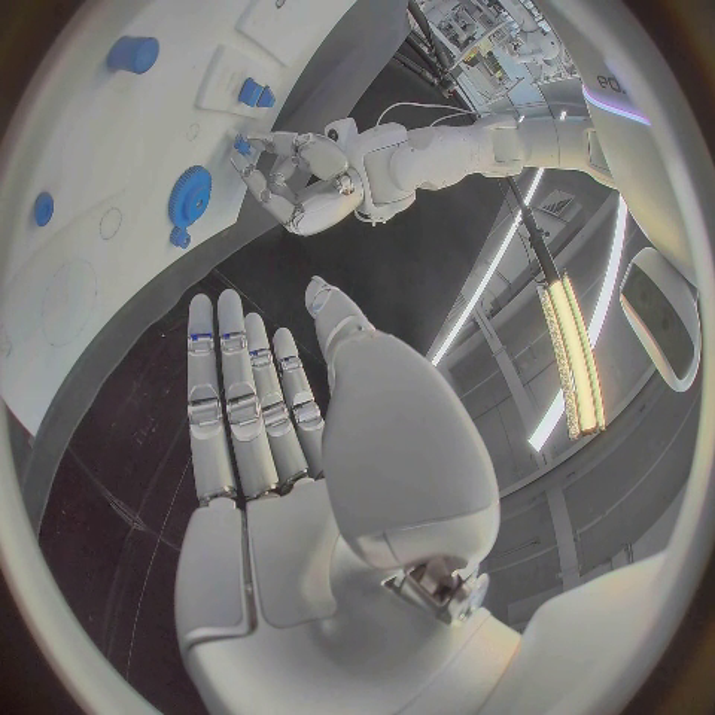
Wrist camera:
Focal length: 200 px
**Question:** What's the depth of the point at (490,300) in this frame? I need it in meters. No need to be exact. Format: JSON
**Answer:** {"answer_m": 2.5}

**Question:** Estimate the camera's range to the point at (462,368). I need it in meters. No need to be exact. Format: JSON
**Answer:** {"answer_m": 2.4}

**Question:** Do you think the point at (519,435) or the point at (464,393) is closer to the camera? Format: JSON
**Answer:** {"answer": "point at (519,435)"}

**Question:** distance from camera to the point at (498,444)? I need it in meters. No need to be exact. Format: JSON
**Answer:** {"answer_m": 1.8}

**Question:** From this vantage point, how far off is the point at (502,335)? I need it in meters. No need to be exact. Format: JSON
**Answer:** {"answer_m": 2.1}

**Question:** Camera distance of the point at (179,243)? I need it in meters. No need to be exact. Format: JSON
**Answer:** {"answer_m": 0.2}

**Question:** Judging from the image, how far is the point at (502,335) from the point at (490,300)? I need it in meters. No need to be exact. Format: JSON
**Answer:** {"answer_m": 0.6}

